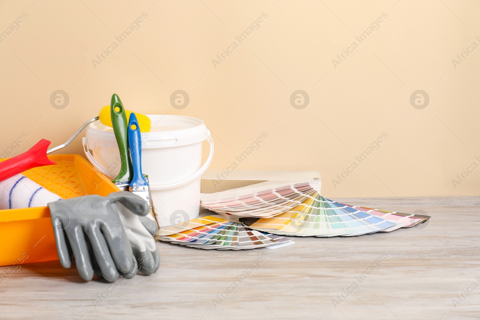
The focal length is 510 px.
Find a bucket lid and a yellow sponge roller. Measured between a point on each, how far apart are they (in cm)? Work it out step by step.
Bucket lid: at (157, 134), depth ~ 86.5 cm
Yellow sponge roller: at (139, 118), depth ~ 87.8 cm
Gap across the image ~ 4.3 cm
Depth gap = 87.8 - 86.5 = 1.3 cm
Straight-line distance = sqrt(gap across the image**2 + depth gap**2) = sqrt(4.3**2 + 1.3**2) = 4.5 cm
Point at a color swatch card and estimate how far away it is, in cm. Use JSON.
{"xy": [302, 212], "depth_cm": 93.2}
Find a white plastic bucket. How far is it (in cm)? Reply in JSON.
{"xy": [160, 161], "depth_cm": 88.6}
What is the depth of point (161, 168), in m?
0.890
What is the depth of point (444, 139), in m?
1.080
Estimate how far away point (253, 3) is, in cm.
102.0
